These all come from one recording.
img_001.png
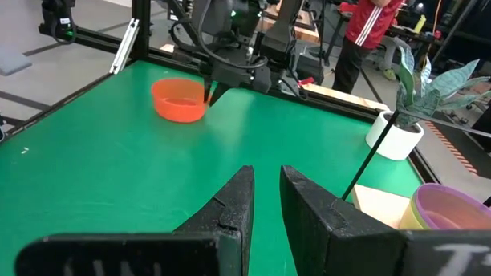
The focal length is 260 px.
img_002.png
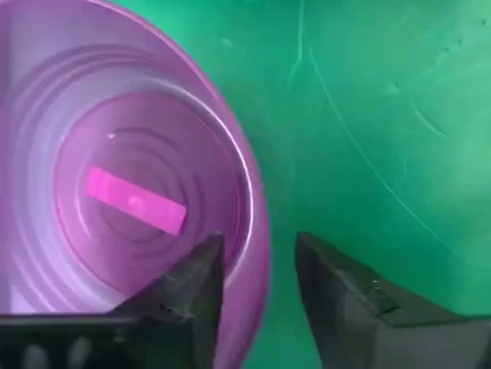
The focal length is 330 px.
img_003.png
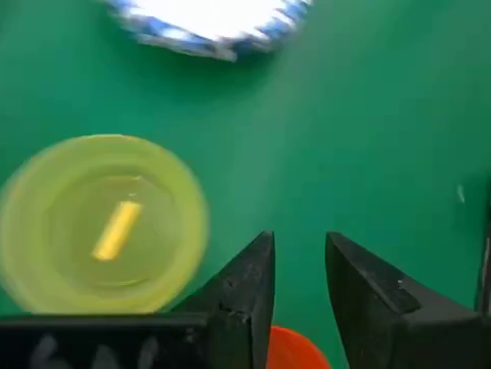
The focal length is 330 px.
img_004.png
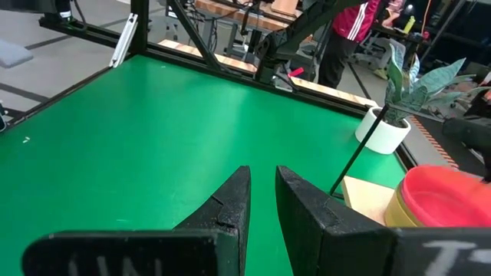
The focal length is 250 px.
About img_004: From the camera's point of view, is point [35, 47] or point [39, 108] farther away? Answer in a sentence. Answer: That's point [35, 47].
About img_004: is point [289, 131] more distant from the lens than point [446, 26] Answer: No
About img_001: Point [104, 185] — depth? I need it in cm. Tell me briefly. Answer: 33.8 cm from the camera.
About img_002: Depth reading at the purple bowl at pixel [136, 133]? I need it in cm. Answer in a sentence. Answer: That's 12.8 cm.
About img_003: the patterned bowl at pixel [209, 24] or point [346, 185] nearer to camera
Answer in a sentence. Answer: The patterned bowl at pixel [209, 24] is closer.
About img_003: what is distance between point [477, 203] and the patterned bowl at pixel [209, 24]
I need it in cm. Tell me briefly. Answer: 30.7 cm or so.
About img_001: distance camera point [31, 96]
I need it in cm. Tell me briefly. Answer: 167.6 cm from the camera.
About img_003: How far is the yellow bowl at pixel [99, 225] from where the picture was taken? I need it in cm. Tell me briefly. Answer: Approximately 25.4 cm.
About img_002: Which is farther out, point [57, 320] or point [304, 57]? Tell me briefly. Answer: Point [304, 57].
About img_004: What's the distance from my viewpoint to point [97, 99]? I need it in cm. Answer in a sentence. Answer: The camera is 46.0 cm from point [97, 99].
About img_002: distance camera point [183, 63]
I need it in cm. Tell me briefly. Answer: Somewhere near 11.7 cm.
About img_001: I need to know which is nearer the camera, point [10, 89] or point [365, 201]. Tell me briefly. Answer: Going with point [365, 201].
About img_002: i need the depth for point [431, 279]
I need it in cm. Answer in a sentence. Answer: I'd estimate 10.1 cm.
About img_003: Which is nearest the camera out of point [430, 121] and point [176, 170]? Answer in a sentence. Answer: It's point [176, 170].
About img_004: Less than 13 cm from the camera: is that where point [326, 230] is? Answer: Yes
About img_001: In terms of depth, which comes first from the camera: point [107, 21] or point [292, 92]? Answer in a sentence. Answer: Point [292, 92] is nearer.
